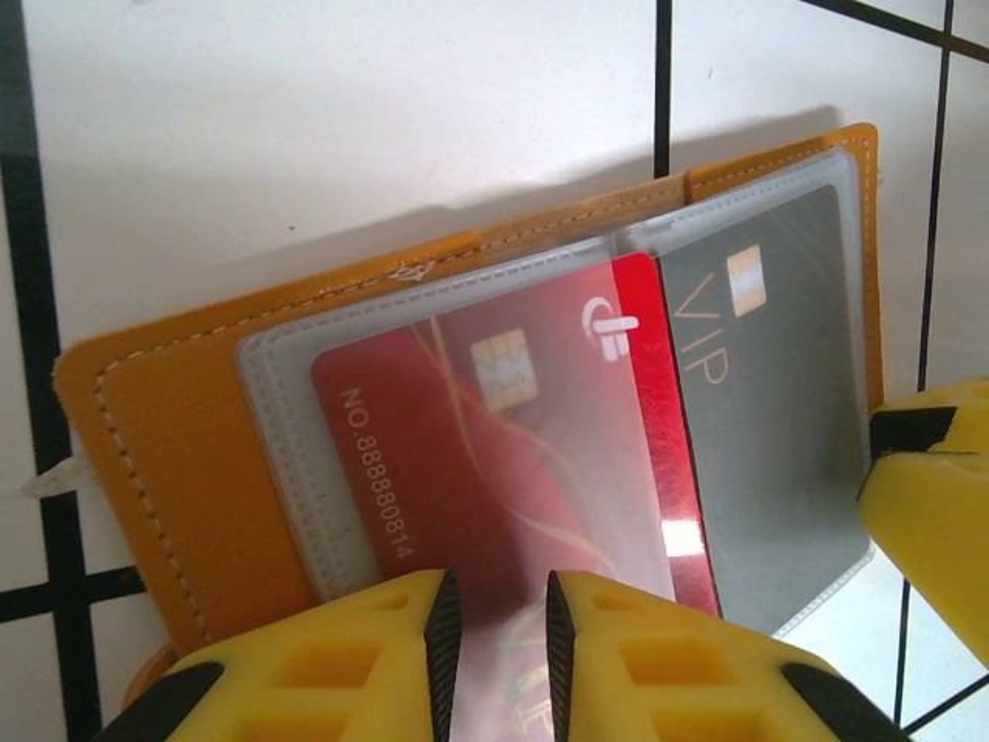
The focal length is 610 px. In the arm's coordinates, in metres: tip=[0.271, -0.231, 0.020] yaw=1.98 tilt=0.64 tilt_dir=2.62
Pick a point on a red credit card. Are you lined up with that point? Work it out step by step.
Red credit card: pixel (510, 436)
Where the gripper would land, going straight down: (497, 595)
Gap right in the picture ≈ 0.001 m
Gap up in the picture ≈ 0.026 m
Picture right, in the arm's axes = (cos(yaw), sin(yaw)) = (cos(1.98), sin(1.98)) = (-0.398, 0.917)
Picture up, in the arm's axes = (-sin(yaw), cos(yaw)) = (-0.917, -0.398)
Move = gap right · picture right + gap up · picture up = 0.001 · (-0.398, 0.917) + 0.026 · (-0.917, -0.398) = (-0.024, -0.009) m
New position = tip + move = (0.271, -0.231) + (-0.024, -0.009) = (0.247, -0.240) m
Distance to move = √((-0.024)² + (-0.009)²) = 0.026 m
Lined up (within 0.02 m)? 0.026 ≥ 0.02, so no
